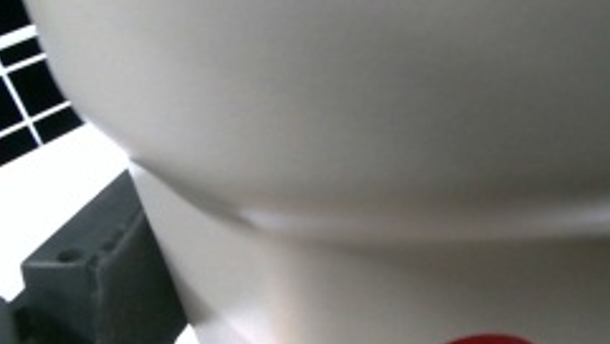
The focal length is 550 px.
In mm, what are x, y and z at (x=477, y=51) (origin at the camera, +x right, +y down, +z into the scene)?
(13, -9, 40)

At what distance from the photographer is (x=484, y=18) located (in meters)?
0.039

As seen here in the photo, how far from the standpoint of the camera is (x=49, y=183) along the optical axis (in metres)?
0.242

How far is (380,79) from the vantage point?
42mm

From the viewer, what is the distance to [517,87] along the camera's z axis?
0.135ft

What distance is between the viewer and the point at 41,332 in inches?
2.92

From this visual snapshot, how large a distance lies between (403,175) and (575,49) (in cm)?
1.7

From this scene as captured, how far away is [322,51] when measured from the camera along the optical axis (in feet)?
0.138

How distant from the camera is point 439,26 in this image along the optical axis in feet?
0.130

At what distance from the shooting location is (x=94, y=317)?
72 mm

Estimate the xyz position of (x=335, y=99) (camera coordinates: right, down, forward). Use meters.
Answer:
(0.003, -0.006, 0.044)

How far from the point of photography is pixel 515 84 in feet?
0.135

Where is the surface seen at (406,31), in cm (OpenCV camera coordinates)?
(0.8, -1.1, 4.0)
